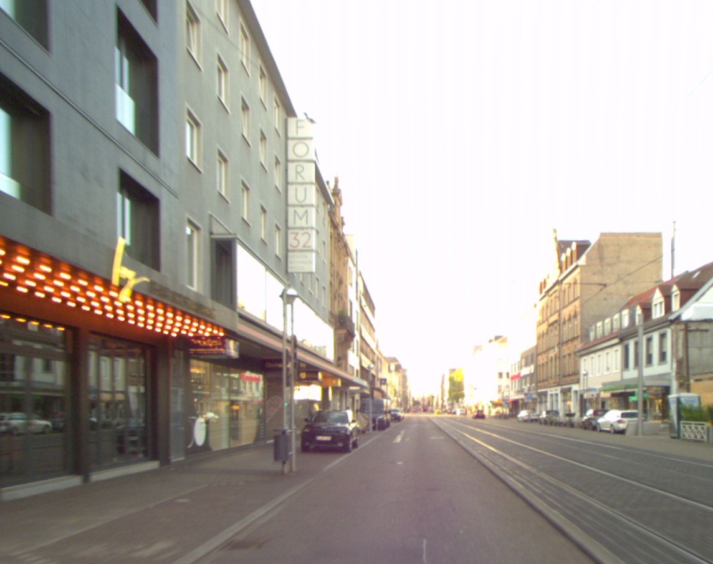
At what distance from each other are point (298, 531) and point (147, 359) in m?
8.31

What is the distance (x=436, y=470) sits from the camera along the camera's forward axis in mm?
13947

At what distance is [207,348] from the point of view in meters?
15.3

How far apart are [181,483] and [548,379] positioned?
65.6 meters

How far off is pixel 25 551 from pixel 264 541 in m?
2.68

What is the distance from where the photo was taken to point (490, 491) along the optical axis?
10199 millimetres

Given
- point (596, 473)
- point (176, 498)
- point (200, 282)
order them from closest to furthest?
point (176, 498), point (596, 473), point (200, 282)

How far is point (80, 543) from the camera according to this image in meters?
6.97

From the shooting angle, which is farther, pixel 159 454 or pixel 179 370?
pixel 179 370

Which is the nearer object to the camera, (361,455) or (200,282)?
(200,282)

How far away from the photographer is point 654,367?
3776 cm

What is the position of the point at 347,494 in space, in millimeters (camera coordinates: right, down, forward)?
(-197, 4122, 10565)

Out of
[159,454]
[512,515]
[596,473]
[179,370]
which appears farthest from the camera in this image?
[179,370]

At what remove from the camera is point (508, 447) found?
20354 millimetres

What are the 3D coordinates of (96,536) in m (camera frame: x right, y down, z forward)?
(-3.40, 3.33, 7.26)

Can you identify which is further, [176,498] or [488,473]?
[488,473]

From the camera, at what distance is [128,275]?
32.2ft

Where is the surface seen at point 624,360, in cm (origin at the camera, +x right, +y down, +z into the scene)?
(2168, 621, 4374)

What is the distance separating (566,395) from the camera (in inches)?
2450

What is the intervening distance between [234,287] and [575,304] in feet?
161

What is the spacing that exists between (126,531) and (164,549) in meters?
1.32

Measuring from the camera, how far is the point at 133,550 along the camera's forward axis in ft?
21.5

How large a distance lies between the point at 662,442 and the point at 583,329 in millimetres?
33468
